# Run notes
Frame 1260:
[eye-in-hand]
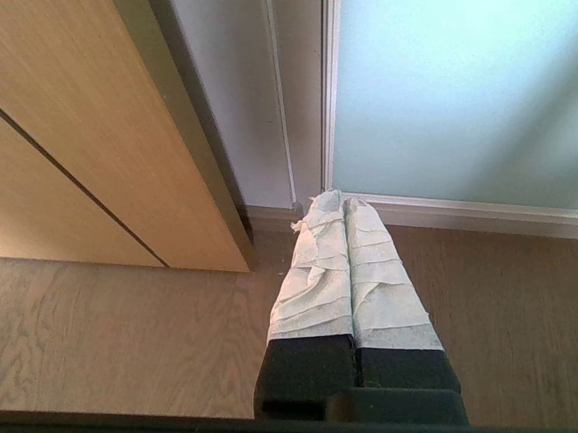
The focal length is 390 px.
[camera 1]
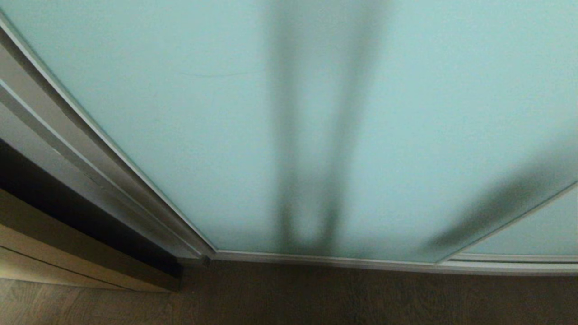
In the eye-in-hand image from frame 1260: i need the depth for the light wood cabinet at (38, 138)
0.364 m.
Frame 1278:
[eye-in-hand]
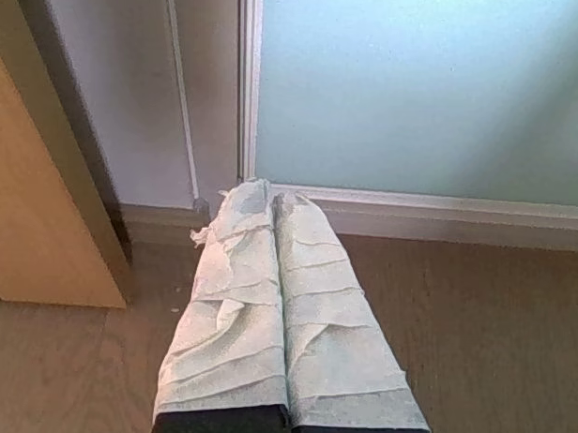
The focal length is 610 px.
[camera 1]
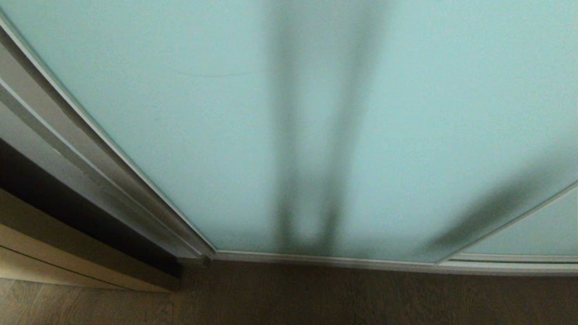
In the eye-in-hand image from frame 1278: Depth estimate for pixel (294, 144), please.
0.628 m.
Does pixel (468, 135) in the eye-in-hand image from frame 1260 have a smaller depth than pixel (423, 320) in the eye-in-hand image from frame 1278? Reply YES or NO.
YES.
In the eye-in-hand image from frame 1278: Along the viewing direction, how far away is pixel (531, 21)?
0.472 m.
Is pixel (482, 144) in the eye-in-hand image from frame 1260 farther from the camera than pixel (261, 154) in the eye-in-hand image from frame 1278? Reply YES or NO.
NO.
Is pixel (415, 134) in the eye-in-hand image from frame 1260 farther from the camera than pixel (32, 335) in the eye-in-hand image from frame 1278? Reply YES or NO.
NO.
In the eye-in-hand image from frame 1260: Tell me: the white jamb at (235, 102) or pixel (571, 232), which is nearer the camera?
The white jamb at (235, 102).
